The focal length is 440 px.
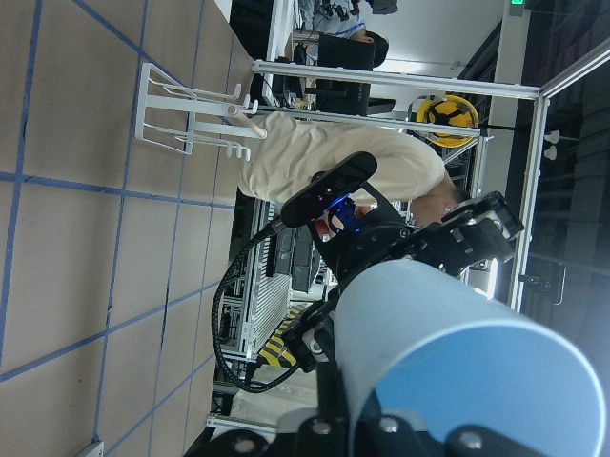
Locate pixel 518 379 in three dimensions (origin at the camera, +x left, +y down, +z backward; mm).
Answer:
(-73, 52, -153)

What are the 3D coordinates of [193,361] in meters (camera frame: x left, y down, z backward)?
(0.319, 0.368, -1.239)

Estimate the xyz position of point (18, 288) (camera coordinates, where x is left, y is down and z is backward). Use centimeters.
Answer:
(35.1, 7.0, -53.6)

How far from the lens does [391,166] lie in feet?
4.400

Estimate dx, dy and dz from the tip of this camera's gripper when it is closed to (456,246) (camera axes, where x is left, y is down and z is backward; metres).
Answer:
(-0.080, -0.048, -0.116)

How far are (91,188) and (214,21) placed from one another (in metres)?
0.599

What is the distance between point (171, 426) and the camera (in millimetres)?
1124

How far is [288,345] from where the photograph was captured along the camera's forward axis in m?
0.293

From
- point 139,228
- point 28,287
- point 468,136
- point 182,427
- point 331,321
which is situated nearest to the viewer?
point 331,321

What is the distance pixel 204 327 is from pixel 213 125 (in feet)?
2.044

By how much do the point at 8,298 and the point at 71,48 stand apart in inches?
12.75

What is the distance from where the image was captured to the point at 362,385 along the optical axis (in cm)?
12.2

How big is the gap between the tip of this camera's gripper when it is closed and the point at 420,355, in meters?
0.036

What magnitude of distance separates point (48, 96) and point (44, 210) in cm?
14.2

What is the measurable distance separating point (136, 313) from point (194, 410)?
23.14 inches

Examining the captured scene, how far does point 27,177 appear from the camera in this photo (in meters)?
0.525

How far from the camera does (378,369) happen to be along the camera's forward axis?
118 millimetres

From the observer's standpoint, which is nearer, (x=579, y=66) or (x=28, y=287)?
(x=28, y=287)

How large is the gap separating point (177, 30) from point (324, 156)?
26.11 inches

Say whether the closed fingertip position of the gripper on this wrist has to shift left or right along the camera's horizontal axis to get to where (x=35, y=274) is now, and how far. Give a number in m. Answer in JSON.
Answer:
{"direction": "left", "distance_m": 0.359}

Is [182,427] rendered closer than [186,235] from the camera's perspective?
No

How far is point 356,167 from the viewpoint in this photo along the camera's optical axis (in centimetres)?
35.2

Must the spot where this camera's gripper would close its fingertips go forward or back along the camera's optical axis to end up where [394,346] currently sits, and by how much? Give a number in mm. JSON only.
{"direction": "back", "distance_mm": 39}

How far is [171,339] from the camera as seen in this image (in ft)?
3.432

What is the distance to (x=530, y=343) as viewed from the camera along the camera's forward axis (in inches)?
5.77

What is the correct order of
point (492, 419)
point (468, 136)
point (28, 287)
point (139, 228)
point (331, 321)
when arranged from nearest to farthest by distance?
point (492, 419) → point (331, 321) → point (28, 287) → point (139, 228) → point (468, 136)
